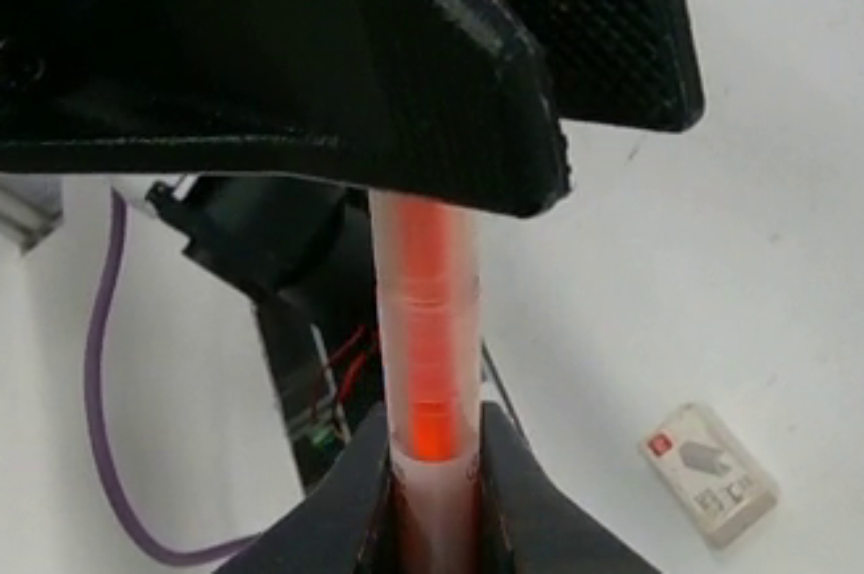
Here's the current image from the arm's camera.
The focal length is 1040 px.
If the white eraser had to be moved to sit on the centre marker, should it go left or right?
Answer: left
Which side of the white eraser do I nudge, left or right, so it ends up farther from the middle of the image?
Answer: left
